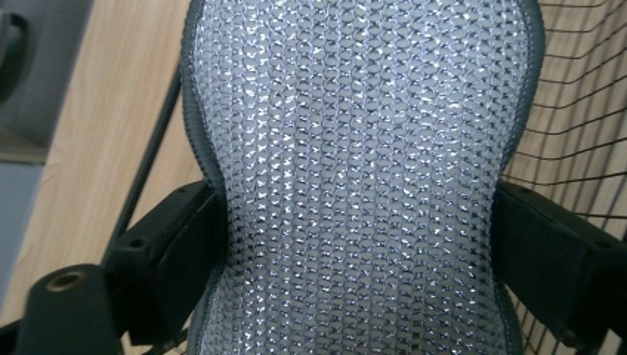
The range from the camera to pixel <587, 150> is 0.16 m.
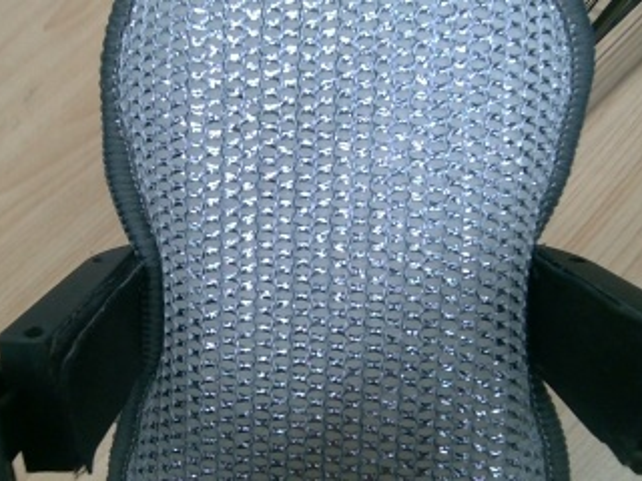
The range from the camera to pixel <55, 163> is 0.21 m.
